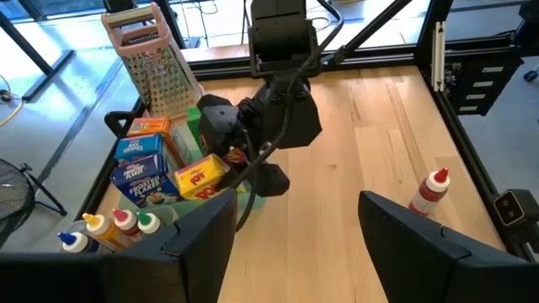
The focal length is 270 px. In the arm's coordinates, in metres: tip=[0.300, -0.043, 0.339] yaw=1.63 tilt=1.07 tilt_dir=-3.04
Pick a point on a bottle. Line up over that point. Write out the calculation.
Bottle: at (434, 184)
Going straight down, the gripper lands: below the image
Error right in the image: about 0.199 m
Error up in the image: about 0.165 m
Image right, in the arm's axes = (cos(yaw), sin(yaw)) = (cos(1.63), sin(1.63)) = (-0.059, 0.998)
Image up, in the arm's axes = (-sin(yaw), cos(yaw)) = (-0.998, -0.059)
Move = error right * image right + error up * image up = 0.199 * (-0.059, 0.998) + 0.165 * (-0.998, -0.059) = (-0.176, 0.189) m
Target = tip + move = (0.300, -0.043) + (-0.176, 0.189) = (0.124, 0.146) m
Length of the move = sqrt((-0.176)^2 + 0.189^2) = 0.258 m
Already lined up (within 0.02 m)? 0.258 >= 0.02, so no
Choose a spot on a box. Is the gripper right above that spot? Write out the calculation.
Box: at (141, 178)
Going straight down, the gripper lands: below the image
Error right in the image: about -0.238 m
Error up in the image: about 0.196 m
Image right, in the arm's axes = (cos(yaw), sin(yaw)) = (cos(1.63), sin(1.63)) = (-0.059, 0.998)
Image up, in the arm's axes = (-sin(yaw), cos(yaw)) = (-0.998, -0.059)
Move = error right * image right + error up * image up = -0.238 * (-0.059, 0.998) + 0.196 * (-0.998, -0.059) = (-0.182, -0.249) m
Target = tip + move = (0.300, -0.043) + (-0.182, -0.249) = (0.118, -0.292) m
Length of the move = sqrt((-0.182)^2 + (-0.249)^2) = 0.308 m
Lined up (within 0.02 m)? 0.308 >= 0.02, so no
